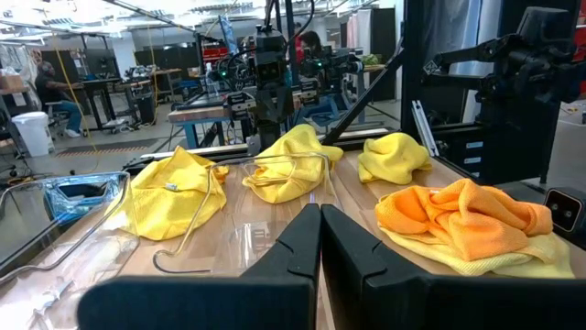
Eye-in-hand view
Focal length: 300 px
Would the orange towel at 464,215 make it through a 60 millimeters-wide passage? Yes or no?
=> No.
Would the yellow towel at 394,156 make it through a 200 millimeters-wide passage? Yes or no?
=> Yes.
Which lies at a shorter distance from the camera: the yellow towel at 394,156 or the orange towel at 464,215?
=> The orange towel, I think.
